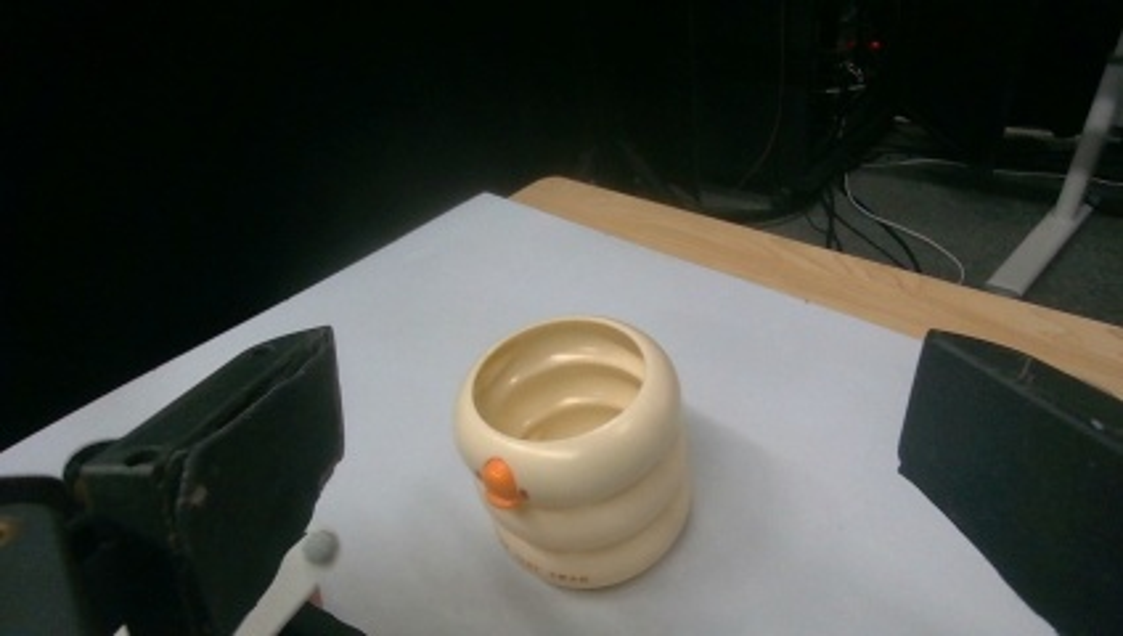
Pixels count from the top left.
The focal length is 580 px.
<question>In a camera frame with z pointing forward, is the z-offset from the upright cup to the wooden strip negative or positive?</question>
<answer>positive</answer>
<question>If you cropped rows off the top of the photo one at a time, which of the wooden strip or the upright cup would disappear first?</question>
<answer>the wooden strip</answer>
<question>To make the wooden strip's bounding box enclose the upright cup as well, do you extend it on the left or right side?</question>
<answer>left</answer>
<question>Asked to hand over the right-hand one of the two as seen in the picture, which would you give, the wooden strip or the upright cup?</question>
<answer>the wooden strip</answer>
